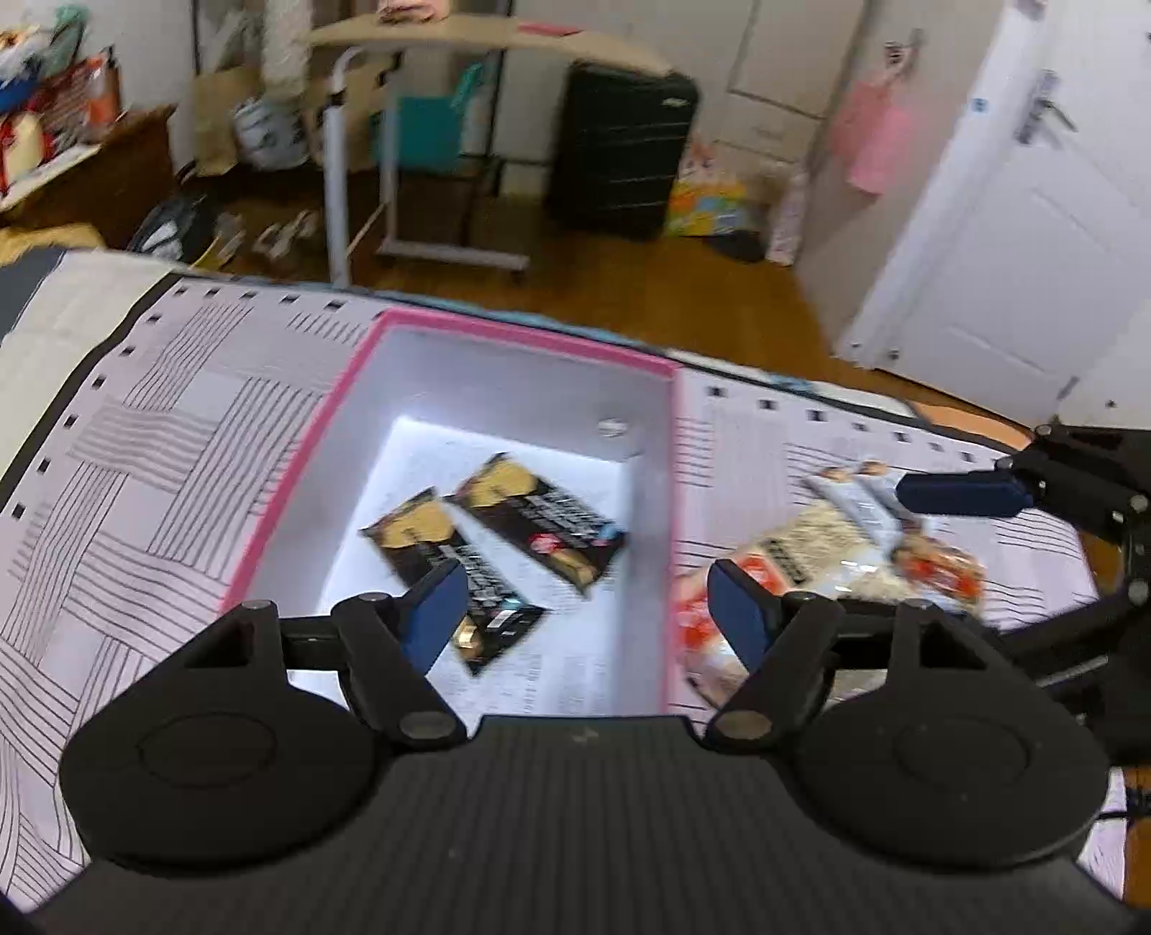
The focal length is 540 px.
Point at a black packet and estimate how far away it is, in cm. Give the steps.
Location: (549, 523)
Opposite edges: (476, 472), (608, 565)
Size in the image = √((608 - 476)² + (565 - 472)²) = 161 px
Real size ≈ 11.5 cm
Distance = focal length × real size / size in the image = 540 × 11.5 / 161 = 38.6 cm
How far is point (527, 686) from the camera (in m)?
0.301
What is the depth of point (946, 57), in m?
0.810
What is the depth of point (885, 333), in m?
1.285
